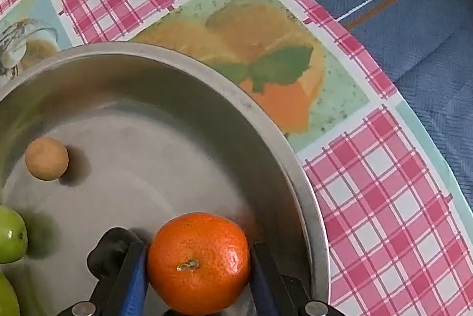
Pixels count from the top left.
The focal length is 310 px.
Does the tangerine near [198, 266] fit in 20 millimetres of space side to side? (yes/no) no
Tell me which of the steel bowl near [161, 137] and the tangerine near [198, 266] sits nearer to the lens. the tangerine
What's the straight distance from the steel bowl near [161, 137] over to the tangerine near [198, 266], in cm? 7.7 centimetres
